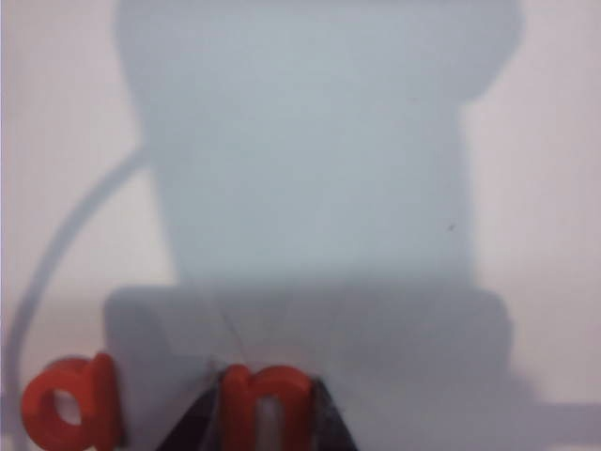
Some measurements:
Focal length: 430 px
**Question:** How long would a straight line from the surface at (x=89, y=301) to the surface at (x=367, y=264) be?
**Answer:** 0.063 metres.

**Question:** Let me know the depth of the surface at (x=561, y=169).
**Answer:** 0.091 metres.

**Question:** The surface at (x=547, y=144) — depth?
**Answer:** 0.090 metres.

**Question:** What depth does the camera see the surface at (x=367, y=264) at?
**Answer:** 0.095 metres.

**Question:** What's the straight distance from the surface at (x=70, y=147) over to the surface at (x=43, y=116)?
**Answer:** 0.008 metres.

